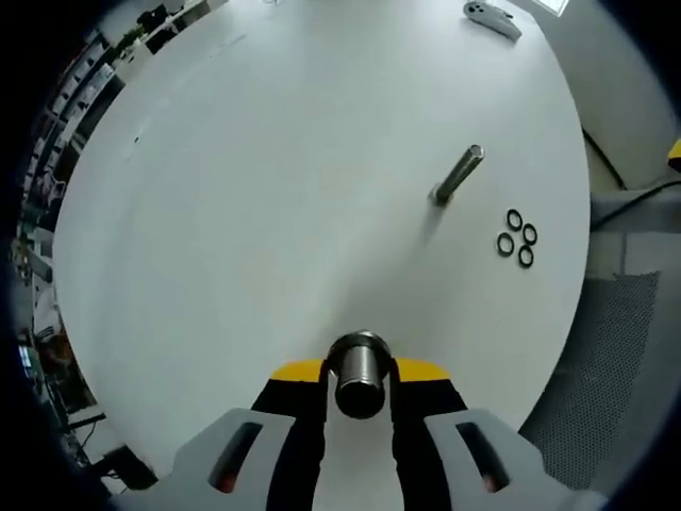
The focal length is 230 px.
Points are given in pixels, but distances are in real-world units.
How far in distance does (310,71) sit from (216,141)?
4.79 inches

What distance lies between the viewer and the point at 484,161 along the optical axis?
0.157m

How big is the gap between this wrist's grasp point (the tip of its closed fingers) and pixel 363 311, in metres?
0.027

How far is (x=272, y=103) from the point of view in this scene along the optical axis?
0.554 feet

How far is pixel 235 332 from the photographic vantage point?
0.468ft

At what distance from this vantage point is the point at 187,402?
0.134 metres

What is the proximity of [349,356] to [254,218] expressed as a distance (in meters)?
0.116

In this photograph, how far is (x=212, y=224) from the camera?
15.4 cm

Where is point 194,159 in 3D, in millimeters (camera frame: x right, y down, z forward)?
(-159, -100, 164)

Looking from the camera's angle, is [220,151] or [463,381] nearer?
[463,381]

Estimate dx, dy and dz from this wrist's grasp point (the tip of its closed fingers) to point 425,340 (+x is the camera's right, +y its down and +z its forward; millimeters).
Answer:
(49, 3, 16)

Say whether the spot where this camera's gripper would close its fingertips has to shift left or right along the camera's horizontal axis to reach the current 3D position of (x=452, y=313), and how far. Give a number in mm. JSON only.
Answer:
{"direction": "right", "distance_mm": 69}

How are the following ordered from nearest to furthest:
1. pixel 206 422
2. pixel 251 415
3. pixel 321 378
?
pixel 251 415, pixel 321 378, pixel 206 422

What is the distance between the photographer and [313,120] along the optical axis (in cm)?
16.4

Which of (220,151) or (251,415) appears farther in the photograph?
(220,151)

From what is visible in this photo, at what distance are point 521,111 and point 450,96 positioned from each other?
0.338 ft

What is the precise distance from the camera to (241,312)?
14.5 centimetres

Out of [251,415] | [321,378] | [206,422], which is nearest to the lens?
[251,415]

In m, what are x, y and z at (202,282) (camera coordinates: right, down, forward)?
(-0.120, 0.017, 0.148)

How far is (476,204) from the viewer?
5.96 inches

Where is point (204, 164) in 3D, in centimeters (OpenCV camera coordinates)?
(-14.0, -8.9, 16.2)

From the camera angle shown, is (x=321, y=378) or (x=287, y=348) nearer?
(x=321, y=378)

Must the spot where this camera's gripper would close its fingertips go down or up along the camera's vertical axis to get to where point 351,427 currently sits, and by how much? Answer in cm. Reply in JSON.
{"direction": "down", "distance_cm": 7.2}

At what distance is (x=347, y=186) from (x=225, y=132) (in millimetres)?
141

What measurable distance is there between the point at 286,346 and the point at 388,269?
8.7cm

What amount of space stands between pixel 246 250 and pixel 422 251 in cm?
12.5

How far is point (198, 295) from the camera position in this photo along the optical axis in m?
0.147
